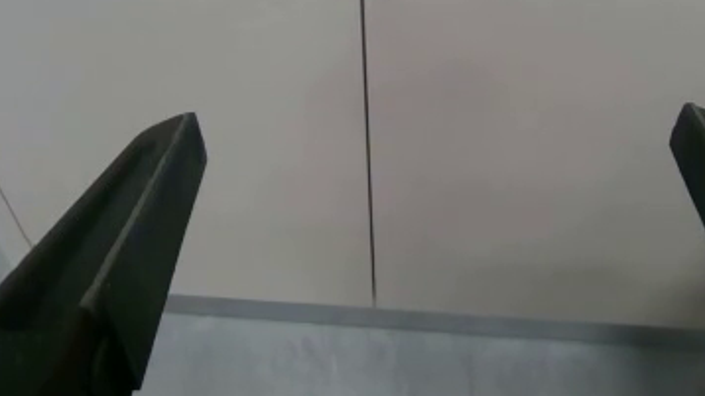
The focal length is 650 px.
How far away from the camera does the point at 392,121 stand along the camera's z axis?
1.821ft

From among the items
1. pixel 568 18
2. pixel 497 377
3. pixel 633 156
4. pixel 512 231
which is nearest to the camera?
pixel 568 18

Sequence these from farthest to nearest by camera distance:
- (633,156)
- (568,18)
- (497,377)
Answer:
(497,377)
(633,156)
(568,18)

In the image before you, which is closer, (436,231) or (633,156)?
(633,156)

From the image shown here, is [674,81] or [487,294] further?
[487,294]

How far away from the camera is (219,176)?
630mm

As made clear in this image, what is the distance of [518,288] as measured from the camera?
0.686 meters

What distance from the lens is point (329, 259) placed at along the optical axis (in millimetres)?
692

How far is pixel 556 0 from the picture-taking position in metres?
0.458

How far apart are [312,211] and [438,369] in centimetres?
28.9

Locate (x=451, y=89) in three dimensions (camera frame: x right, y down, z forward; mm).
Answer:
(83, -91, 525)

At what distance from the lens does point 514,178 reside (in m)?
0.582

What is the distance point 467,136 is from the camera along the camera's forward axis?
0.557 meters

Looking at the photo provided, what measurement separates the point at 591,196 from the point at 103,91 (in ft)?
1.509

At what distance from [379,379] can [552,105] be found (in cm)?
42.7

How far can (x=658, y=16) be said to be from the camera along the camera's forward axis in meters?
0.455

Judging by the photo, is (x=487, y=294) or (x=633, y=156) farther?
(x=487, y=294)

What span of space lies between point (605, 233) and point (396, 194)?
0.212 meters

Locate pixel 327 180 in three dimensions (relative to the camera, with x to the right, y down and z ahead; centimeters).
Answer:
(-2.4, -1.8, 61.5)

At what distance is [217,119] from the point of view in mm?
582

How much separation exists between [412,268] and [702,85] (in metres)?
0.338

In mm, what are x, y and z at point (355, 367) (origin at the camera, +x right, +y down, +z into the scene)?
(4, 211, 804)

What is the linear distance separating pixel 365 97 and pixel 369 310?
0.356m
